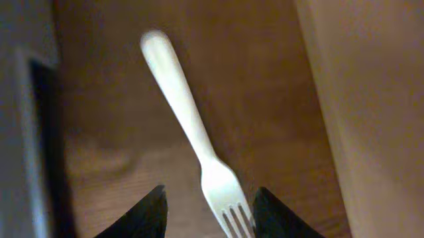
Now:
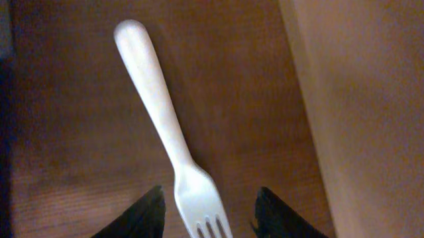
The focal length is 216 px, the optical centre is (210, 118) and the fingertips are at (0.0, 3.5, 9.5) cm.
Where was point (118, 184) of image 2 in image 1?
[157, 174]
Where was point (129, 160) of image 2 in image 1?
[164, 154]
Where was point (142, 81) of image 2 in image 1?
[168, 87]
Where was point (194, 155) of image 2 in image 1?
[217, 150]
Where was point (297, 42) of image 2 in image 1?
[311, 39]
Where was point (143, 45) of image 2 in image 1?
[167, 53]
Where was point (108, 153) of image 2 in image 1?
[145, 147]
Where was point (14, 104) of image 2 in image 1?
[62, 107]
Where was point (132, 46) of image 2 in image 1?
[157, 55]
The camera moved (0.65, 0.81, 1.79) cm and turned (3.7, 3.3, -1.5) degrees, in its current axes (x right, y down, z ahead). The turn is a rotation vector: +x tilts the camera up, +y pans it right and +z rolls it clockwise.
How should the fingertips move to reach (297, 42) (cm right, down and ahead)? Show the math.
In image 1: (311, 39)
Lens distortion: small
Without the rotation = (311, 39) rotated by (-3.7, -3.3, 1.5) degrees = (296, 59)
Shift in y = 59 - 42 = 17 px
Pixels from centre = 59 - 118 = -59 px
Depth = (focal length * move down - pixels from centre * move ahead) / shift = (216 * 0.81 - (-59) * 1.79) / 17 = (174.96 - (-105.61)) / 17 = 280.57 / 17 = 16.5 cm
Right of the camera = (x - centre x) * depth / focal length = (297 - 210) * 16.5 / 216 = 6.6 cm
Down from the camera = (y - centre y) * depth / focal length = (42 - 118) * 16.5 / 216 = -5.8 cm
From the fingertips = (right, down, depth) - fingertips = (6.6, -5.8, 16.5) - (0.0, 3.5, 9.5) = (6.6, -9.3, 7.0) cm
Between the fingers? no
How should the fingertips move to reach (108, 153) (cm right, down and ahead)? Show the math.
In image 1: (145, 147)
Lens distortion: small
Without the rotation = (145, 147) rotated by (-3.7, -3.3, 1.5) degrees = (129, 160)
Shift in x = 129 - 108 = 21 px
Pixels from centre = 129 - 210 = -81 px
Depth = (focal length * move right - pixels from centre * move ahead) / shift = (216 * 0.65 - (-81) * 1.79) / 21 = (140.4 - (-144.99)) / 21 = 285.39 / 21 = 13.6 cm
Right of the camera = (x - centre x) * depth / focal length = (108 - 210) * 13.6 / 216 = -6.4 cm
Down from the camera = (y - centre y) * depth / focal length = (153 - 118) * 13.6 / 216 = 2.2 cm
From the fingertips = (right, down, depth) - fingertips = (-6.4, 2.2, 13.6) - (0.0, 3.5, 9.5) = (-6.4, -1.3, 4.1) cm
Between the fingers? no
